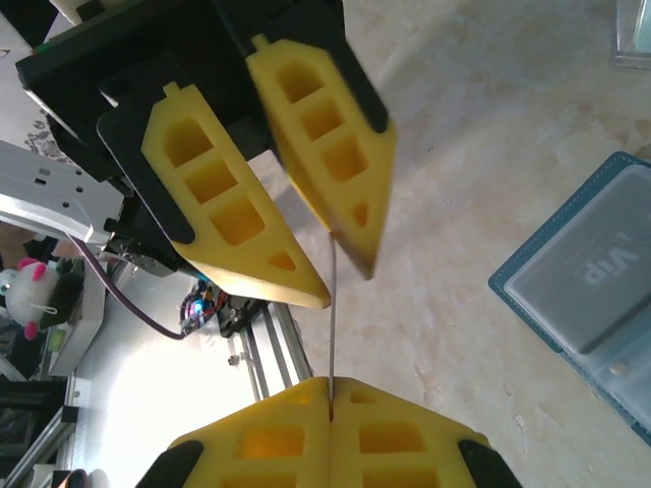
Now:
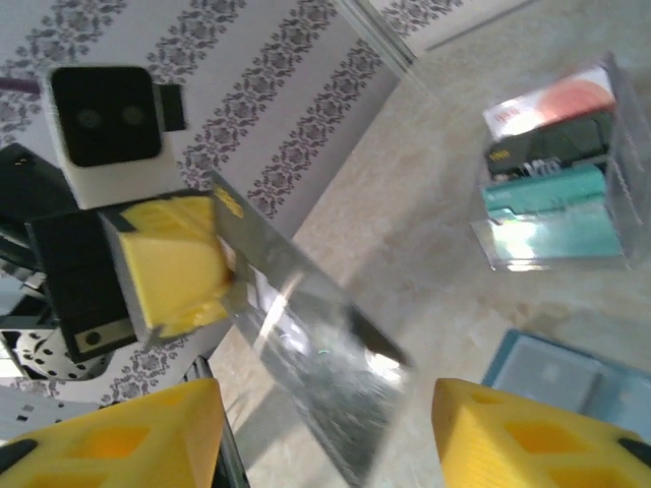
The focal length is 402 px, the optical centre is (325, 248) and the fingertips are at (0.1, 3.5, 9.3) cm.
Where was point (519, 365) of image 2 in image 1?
[618, 199]
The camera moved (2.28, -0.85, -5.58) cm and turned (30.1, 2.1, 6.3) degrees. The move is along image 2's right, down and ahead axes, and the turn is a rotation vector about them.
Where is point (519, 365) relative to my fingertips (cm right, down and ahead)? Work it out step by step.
Same point in image 1: (618, 199)
Lens distortion: small
Corrected for the turn = (618, 199) rotated by (-30.1, -2.1, -6.3) degrees = (616, 384)
Parallax in x = 616 - 519 = 97 px
Pixels from centre = 616 - 325 = 291 px
Depth = (focal length * move right - pixels from centre * move ahead) / parallax = (402 * 2.28 - 291 * (-5.58)) / 97 = (916.56 - (-1623.78)) / 97 = 2540.34 / 97 = 26.2 cm
Right of the camera ≈ 12.8 cm
Down from the camera ≈ 7.7 cm
From the fingertips = (right, down, depth) - fingertips = (12.8, 7.7, 26.2) - (0.1, 3.5, 9.3) = (12.7, 4.2, 16.9) cm
If I closed now, would that point be between the fingertips? no
